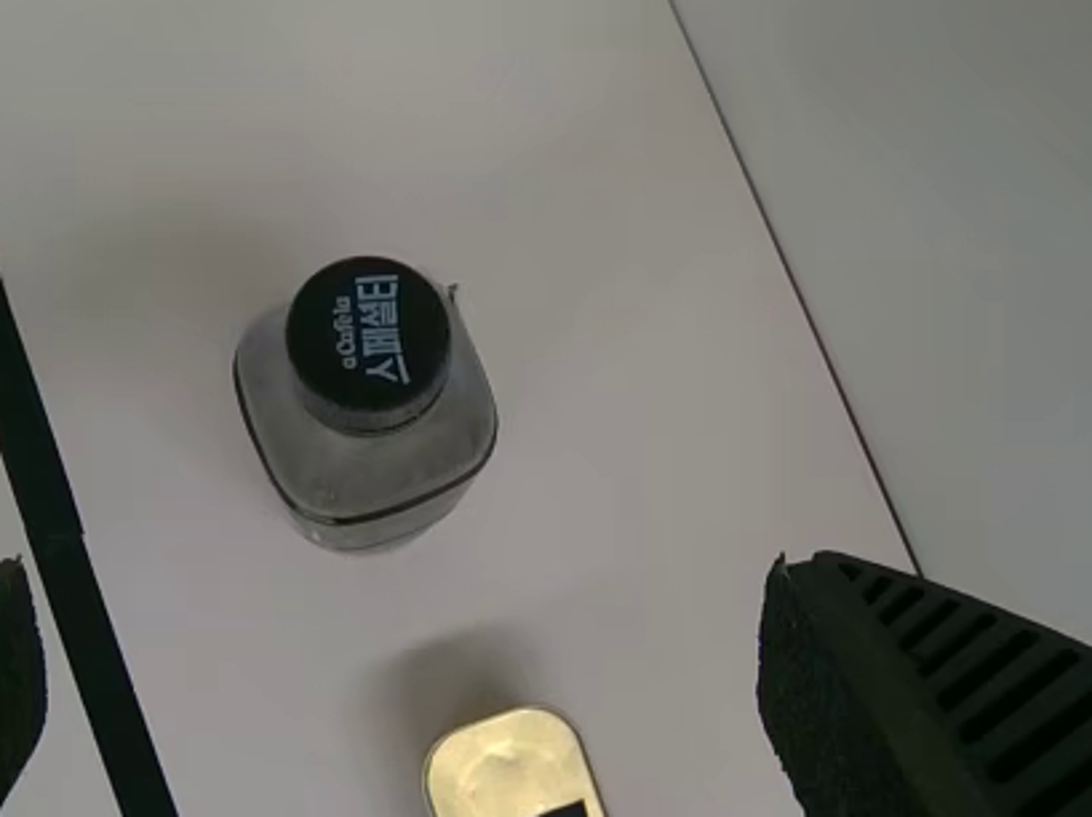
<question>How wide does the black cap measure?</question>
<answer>around 4 centimetres</answer>
